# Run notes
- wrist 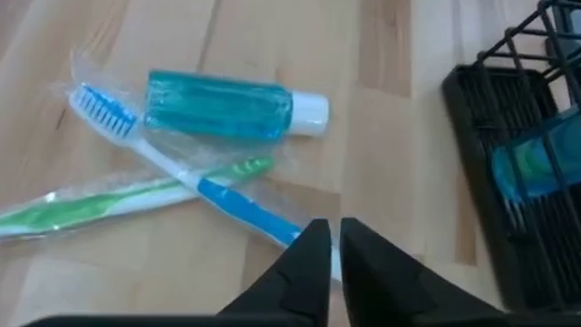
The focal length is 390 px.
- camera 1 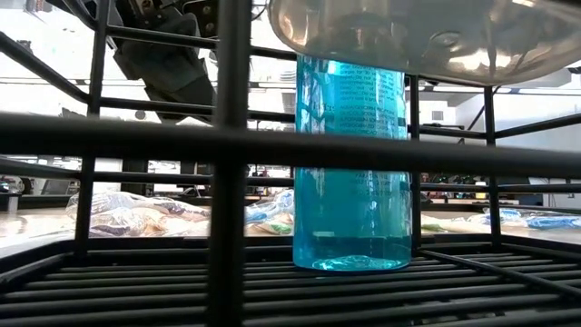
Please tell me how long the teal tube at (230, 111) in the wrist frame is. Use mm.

89

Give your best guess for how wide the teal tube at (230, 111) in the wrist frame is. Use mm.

30

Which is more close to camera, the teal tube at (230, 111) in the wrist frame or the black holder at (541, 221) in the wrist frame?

teal tube

